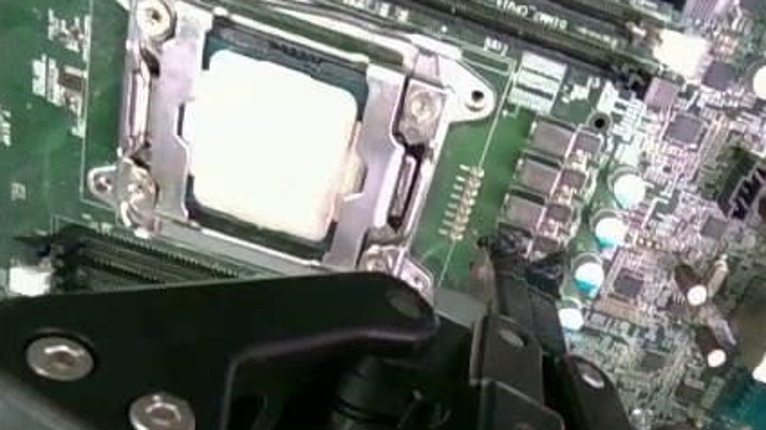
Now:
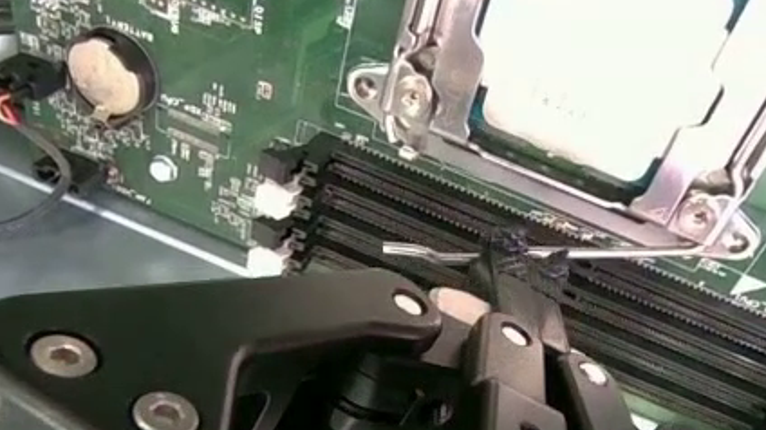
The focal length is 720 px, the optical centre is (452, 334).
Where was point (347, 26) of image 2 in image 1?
[81, 135]
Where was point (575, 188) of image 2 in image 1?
[282, 252]
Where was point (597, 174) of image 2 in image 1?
[296, 238]
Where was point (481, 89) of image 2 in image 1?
[190, 177]
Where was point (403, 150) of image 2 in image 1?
[139, 232]
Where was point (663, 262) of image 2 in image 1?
hidden
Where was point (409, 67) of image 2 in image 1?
[131, 164]
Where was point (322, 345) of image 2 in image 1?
on the gripper
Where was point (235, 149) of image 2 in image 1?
out of view
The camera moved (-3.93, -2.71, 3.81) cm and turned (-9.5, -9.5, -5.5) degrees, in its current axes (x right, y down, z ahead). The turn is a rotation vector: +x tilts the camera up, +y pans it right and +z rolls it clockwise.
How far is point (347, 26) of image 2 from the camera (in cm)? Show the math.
Same point in image 1: (81, 135)
Lens distortion: small
With the camera's turn undone = (81, 135) rotated by (9.5, 9.5, 5.5) degrees = (229, -12)
Disparity in x = 229 − 347 = -118 px
Pixels from centre = 229 − 452 = -223 px
Depth = (focal length × move right − pixels from centre × move ahead) ÷ disparity = (720 × (-3.93) − (-223) × 3.81) ÷ (-118) = (-2829.6 − (-849.63)) ÷ (-118) = -1979.97 ÷ (-118) = 16.8 cm
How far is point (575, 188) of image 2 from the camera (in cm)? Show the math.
Same point in image 1: (282, 252)
Lens distortion: small
With the camera's turn undone = (282, 252) rotated by (9.5, 9.5, 5.5) degrees = (415, 120)
Disparity in x = 415 − 575 = -160 px
Pixels from centre = 415 − 452 = -37 px
Depth = (focal length × move right − pixels from centre × move ahead) ÷ disparity = (720 × (-3.93) − (-37) × 3.81) ÷ (-160) = (-2829.6 − (-140.97)) ÷ (-160) = -2688.63 ÷ (-160) = 16.8 cm
